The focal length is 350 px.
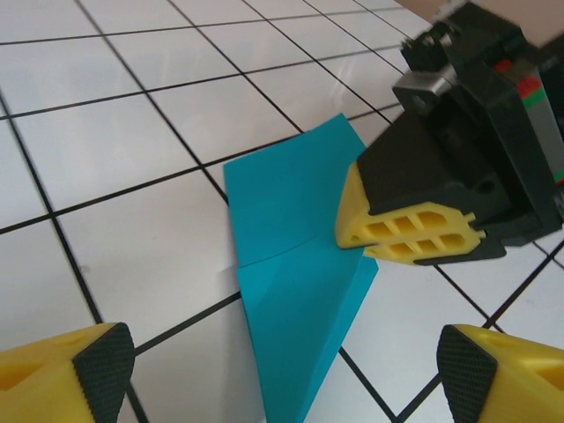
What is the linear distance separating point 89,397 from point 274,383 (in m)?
0.100

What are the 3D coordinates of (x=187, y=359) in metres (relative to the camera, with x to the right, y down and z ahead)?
(-0.046, 0.072, 0.172)

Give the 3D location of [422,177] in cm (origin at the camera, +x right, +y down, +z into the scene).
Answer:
(5.4, -1.4, 13.1)

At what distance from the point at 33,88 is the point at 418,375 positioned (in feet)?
1.109

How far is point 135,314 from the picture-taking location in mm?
181

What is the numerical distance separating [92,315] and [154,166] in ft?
0.365

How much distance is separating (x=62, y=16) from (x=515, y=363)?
0.443 meters

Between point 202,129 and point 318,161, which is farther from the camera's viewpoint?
point 202,129

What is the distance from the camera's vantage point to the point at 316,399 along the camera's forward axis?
17.3cm

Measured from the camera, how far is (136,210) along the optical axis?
0.725ft

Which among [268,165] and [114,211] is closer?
[114,211]

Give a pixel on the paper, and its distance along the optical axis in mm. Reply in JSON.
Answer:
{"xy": [295, 273], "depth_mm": 189}

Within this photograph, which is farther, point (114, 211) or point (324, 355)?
point (114, 211)

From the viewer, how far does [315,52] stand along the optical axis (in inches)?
16.24

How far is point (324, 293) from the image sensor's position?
17.2cm

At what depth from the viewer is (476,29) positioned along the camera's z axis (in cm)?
12.0

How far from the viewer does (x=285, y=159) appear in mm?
269

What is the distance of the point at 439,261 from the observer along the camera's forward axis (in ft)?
0.514
